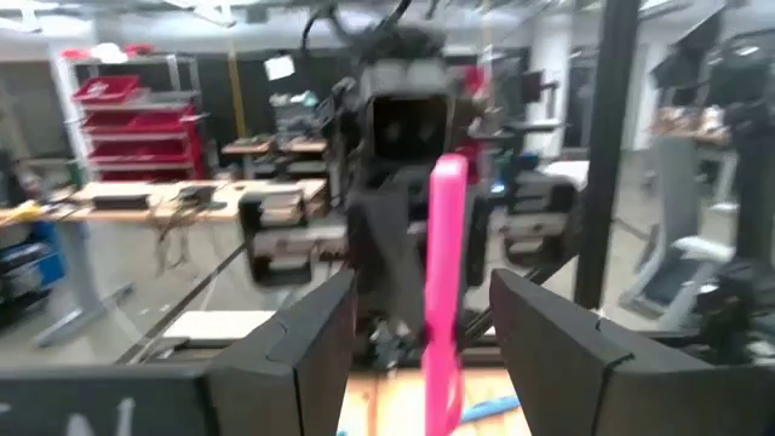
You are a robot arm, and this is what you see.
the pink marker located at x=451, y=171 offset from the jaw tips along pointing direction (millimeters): 14
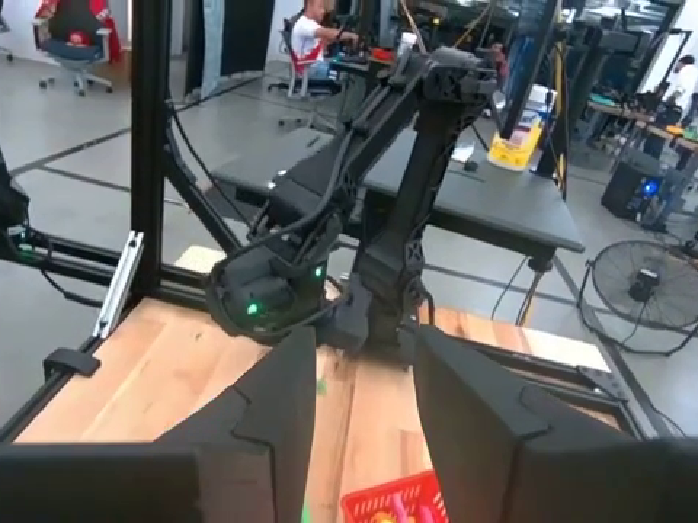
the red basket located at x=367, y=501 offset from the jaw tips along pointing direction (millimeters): 238
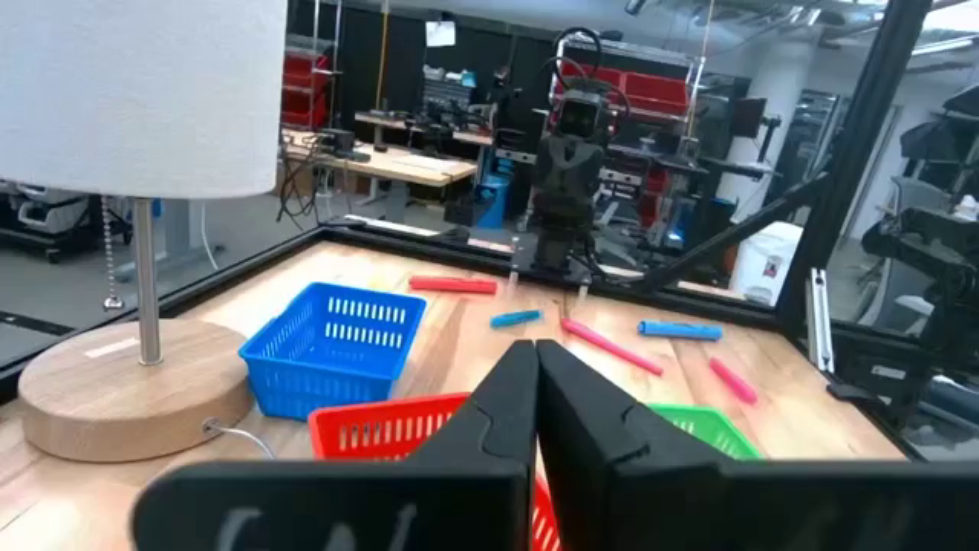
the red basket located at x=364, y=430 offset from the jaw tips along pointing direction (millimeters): 163
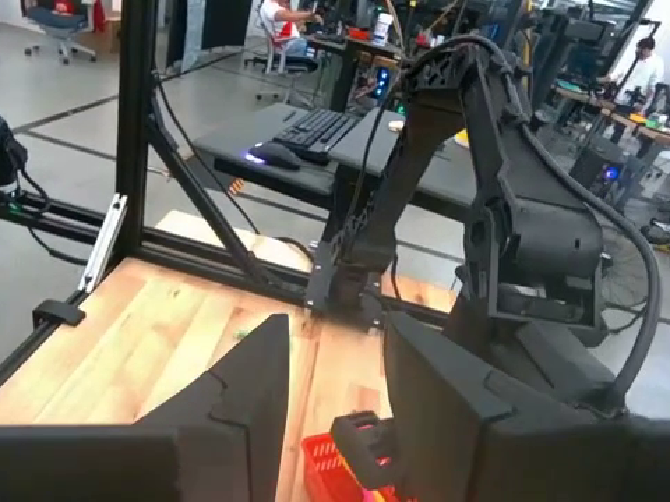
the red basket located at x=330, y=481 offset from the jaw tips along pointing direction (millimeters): 253
